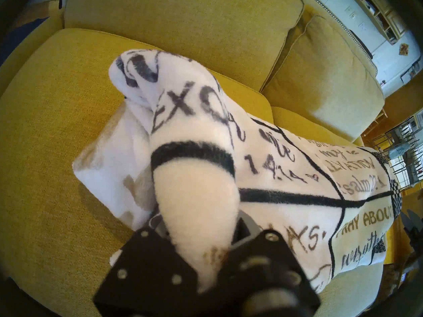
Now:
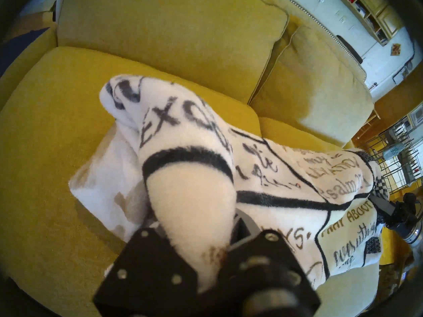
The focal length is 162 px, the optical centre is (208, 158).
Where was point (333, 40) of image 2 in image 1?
[346, 33]
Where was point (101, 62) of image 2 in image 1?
[109, 42]
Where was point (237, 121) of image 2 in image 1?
[251, 108]
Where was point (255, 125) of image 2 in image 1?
[268, 114]
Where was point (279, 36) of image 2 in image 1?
[294, 23]
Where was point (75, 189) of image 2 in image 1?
[79, 171]
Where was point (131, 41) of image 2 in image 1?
[141, 22]
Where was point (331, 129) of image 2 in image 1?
[343, 122]
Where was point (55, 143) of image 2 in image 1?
[58, 124]
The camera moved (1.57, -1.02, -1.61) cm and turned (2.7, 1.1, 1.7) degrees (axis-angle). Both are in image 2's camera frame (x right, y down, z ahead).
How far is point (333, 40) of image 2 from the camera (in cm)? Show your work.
In image 1: (346, 33)
Lens distortion: too large to triangulate
Depth by eye: about 58.1 cm
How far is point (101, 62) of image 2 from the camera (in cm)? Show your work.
In image 1: (109, 42)
Lens distortion: too large to triangulate
Depth by eye: about 31.0 cm
